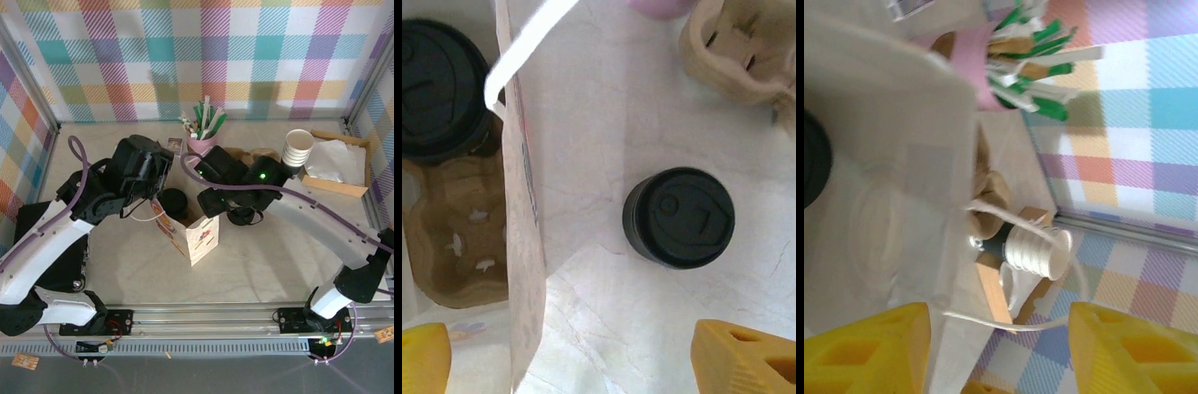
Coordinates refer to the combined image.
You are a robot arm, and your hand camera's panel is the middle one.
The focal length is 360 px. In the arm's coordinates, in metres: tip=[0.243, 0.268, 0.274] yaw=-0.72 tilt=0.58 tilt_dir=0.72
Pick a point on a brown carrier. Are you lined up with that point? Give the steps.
Brown carrier: at (455, 252)
Spot straight below the gripper: (545, 275)
Offset right in the picture ~ -0.084 m
Offset up in the picture ~ 0.022 m
Picture right, in the arm's axes = (cos(yaw), sin(yaw)) = (cos(-0.72), sin(-0.72)) = (0.752, -0.659)
Picture up, in the arm's axes = (-sin(yaw), cos(yaw)) = (0.659, 0.752)
Move = offset right * picture right + offset up * picture up = -0.084 * (0.752, -0.659) + 0.022 * (0.659, 0.752) = (-0.049, 0.072) m
Goal = tip + move = (0.243, 0.268) + (-0.049, 0.072) = (0.194, 0.340) m
Length of the move = sqrt((-0.049)**2 + 0.072**2) = 0.087 m
Lined up (within 0.02 m)? 0.087 >= 0.02, so no
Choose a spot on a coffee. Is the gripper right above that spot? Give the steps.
Coffee: at (423, 88)
Spot straight below the gripper: (545, 275)
Offset right in the picture ~ -0.076 m
Offset up in the picture ~ 0.121 m
Picture right, in the arm's axes = (cos(yaw), sin(yaw)) = (cos(-0.72), sin(-0.72)) = (0.752, -0.659)
Picture up, in the arm's axes = (-sin(yaw), cos(yaw)) = (0.659, 0.752)
Move = offset right * picture right + offset up * picture up = -0.076 * (0.752, -0.659) + 0.121 * (0.659, 0.752) = (0.023, 0.141) m
Goal = tip + move = (0.243, 0.268) + (0.023, 0.141) = (0.266, 0.409) m
Length of the move = sqrt(0.023**2 + 0.141**2) = 0.143 m
Lined up (within 0.02 m)? 0.143 >= 0.02, so no
